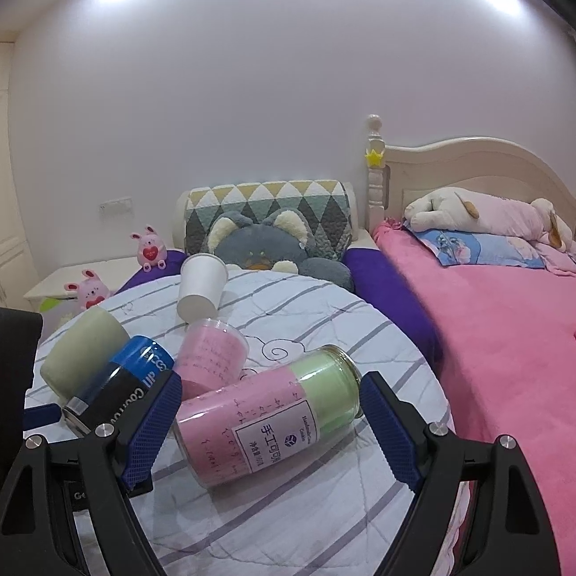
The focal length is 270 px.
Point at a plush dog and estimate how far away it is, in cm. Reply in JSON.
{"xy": [487, 213], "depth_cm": 81.2}
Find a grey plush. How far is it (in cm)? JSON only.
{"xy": [265, 248], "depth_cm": 88.6}
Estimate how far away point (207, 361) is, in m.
0.22
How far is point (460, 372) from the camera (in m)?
0.43
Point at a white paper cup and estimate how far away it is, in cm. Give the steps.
Position in the image: (201, 288)
Edge pixels: (179, 287), (223, 291)
Size in the image = √((223 - 179)² + (291 - 287)²) = 44 px
Physical size ≈ 5.8 cm
Distance = focal length · physical size / size in the image = 270 · 5.8 / 44 = 35.6 cm
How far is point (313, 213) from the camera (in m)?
0.97
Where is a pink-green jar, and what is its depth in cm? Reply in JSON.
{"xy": [265, 417], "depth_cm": 15.6}
